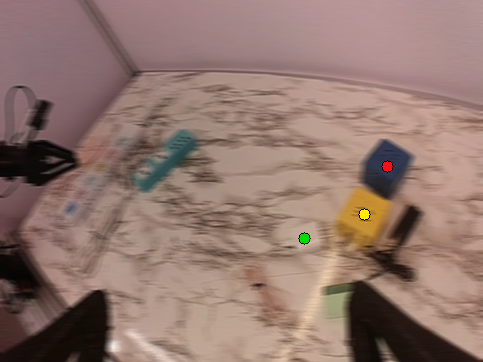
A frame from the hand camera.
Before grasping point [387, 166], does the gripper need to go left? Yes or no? no
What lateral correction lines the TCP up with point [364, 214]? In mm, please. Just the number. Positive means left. -187
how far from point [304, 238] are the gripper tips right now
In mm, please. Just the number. 304
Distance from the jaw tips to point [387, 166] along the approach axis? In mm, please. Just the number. 254
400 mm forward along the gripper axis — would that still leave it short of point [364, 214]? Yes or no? no
